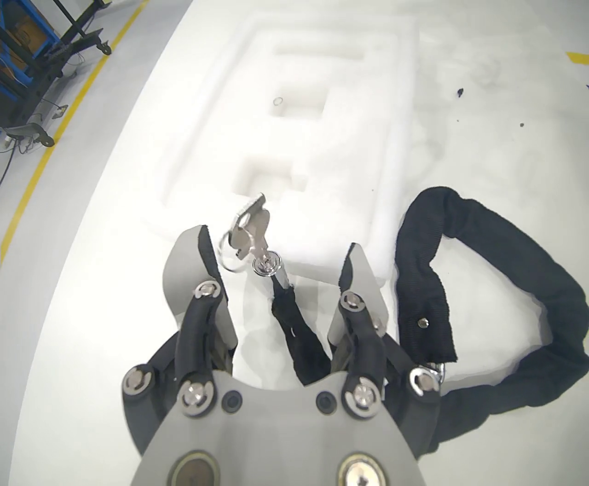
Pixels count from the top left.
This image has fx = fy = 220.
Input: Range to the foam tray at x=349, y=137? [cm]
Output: 18.6 centimeters.
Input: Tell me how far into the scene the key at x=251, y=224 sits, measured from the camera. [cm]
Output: 11.6 centimeters.
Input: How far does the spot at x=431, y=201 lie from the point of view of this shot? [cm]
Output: 17.4 centimeters.
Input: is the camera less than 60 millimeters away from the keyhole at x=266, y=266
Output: No.
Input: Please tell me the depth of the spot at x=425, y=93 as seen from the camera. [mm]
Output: 242 millimeters.
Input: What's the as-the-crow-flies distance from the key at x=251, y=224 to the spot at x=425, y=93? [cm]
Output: 27.6 centimeters.
